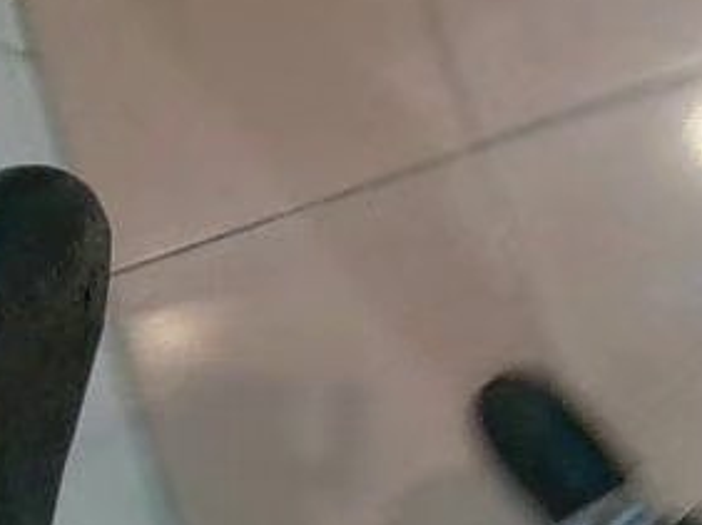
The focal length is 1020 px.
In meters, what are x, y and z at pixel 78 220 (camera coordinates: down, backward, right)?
(-0.004, -0.095, -0.025)

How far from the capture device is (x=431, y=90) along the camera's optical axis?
2.200 feet

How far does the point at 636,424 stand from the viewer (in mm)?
642

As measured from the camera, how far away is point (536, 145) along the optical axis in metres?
0.66

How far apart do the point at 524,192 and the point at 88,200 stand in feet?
1.89

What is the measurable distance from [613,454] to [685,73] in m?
0.24

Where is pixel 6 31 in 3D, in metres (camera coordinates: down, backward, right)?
(-0.164, -0.714, -0.244)

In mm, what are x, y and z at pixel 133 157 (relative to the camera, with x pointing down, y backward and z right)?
(-75, -722, -154)

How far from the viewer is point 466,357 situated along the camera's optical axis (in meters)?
0.67

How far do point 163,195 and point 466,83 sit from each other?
22.7 centimetres

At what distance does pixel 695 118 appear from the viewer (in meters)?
0.63

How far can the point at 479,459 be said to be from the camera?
0.67 metres

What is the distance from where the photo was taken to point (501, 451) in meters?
0.64

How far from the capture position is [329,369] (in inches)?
27.14

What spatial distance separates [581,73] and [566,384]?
0.655 ft

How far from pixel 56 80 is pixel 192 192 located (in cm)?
13.4

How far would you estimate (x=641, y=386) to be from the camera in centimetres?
64.2
